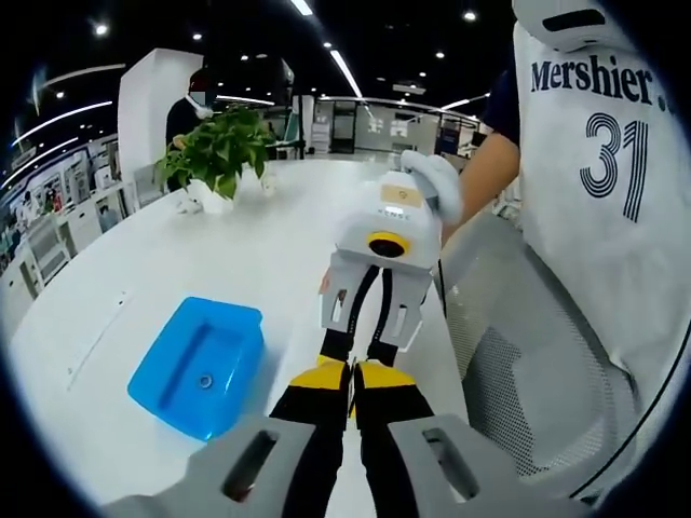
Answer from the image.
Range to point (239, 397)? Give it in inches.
About 7.4 in.
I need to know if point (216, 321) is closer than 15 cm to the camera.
No.
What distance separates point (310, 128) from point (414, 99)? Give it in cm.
About 297.2 cm.
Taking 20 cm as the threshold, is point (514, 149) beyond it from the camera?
Yes.
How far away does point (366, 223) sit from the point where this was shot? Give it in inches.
About 5.3 in.
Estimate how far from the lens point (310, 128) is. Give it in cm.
About 550.1 cm.
